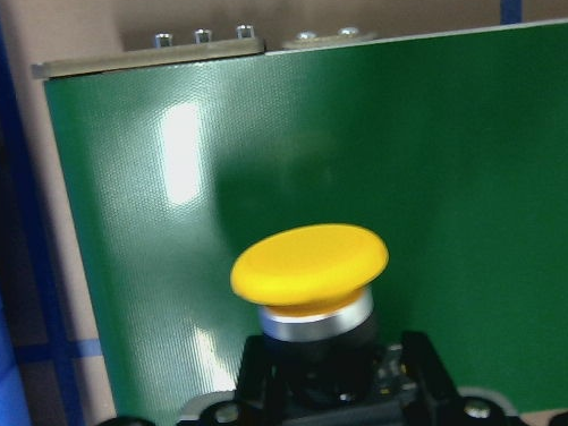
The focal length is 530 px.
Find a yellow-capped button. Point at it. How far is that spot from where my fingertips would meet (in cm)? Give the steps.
Where the fingertips would meet: pixel (344, 363), depth ≈ 16.0 cm
Yellow-capped button: pixel (314, 269), depth ≈ 13.7 cm
Forward = object depth - fingertip depth = 13.7 - 16.0 = -2.3 cm
Right of the fingertips ≈ -1.0 cm
Down from the fingertips ≈ -3.3 cm
Distance = √(forward² + right² + down²) = √((-2.3)² + (-1.0)² + (-3.3)²) = 4.1 cm
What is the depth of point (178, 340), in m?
0.202
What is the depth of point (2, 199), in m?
0.259
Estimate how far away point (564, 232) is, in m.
0.196
